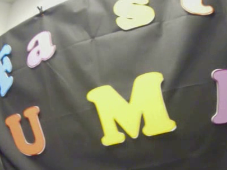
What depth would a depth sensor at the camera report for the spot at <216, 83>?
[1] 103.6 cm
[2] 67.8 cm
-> 2
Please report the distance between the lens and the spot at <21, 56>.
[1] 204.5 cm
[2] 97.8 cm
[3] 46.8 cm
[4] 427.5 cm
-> 2
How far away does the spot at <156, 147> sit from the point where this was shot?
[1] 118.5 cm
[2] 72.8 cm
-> 2
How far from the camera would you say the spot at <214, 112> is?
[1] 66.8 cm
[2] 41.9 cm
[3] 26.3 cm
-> 1
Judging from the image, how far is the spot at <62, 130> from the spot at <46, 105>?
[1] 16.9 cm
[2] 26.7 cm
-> 1
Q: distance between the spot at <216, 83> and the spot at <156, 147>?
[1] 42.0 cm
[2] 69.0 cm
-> 1
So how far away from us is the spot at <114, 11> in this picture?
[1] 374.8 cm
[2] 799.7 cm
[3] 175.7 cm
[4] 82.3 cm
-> 4
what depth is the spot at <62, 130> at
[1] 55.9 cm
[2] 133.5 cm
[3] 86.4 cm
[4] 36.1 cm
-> 3
